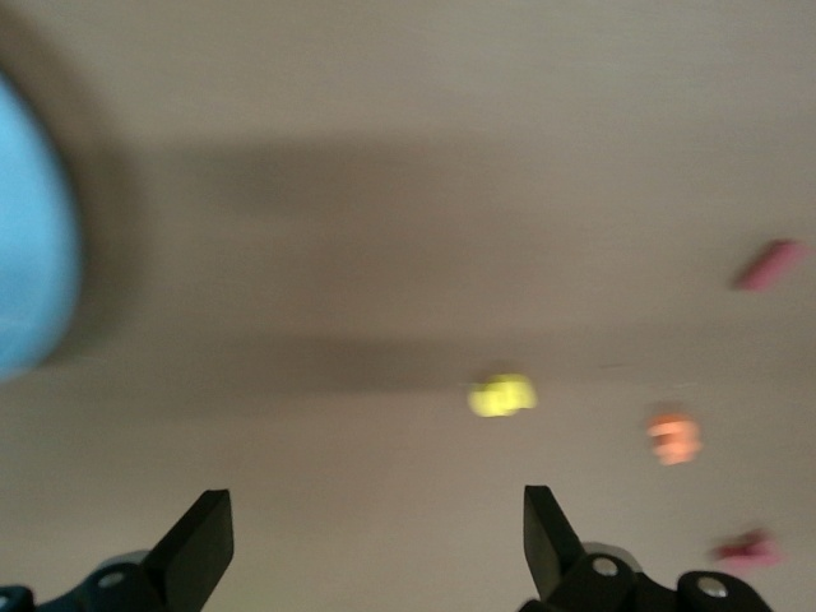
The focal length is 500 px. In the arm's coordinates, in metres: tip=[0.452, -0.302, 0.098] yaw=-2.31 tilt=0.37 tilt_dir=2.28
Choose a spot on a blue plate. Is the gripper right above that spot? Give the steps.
Blue plate: pixel (41, 245)
Spot straight below the gripper: (400, 341)
Error right in the picture ≈ -0.167 m
Error up in the picture ≈ 0.059 m
Picture right, in the arm's axes = (cos(yaw), sin(yaw)) = (cos(-2.31), sin(-2.31)) = (-0.674, -0.739)
Picture up, in the arm's axes = (-sin(yaw), cos(yaw)) = (0.739, -0.674)
Move = error right × picture right + error up × picture up = -0.167 × (-0.674, -0.739) + 0.059 × (0.739, -0.674) = (0.156, 0.084) m
Target = tip + move = (0.452, -0.302) + (0.156, 0.084) = (0.608, -0.218) m
Length of the move = √(0.156² + 0.084²) = 0.177 m
Lined up (within 0.02 m)? 0.177 ≥ 0.02, so no
